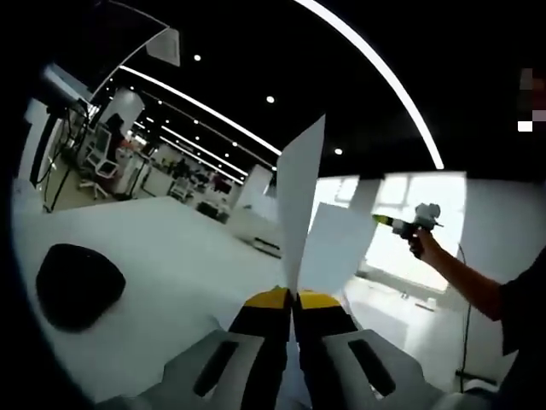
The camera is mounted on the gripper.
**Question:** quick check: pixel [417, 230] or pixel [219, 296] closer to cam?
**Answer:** pixel [219, 296]

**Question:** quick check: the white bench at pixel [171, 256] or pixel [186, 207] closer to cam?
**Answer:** the white bench at pixel [171, 256]

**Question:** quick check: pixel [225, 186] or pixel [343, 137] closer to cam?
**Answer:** pixel [343, 137]

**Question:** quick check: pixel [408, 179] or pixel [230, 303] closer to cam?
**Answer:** pixel [230, 303]

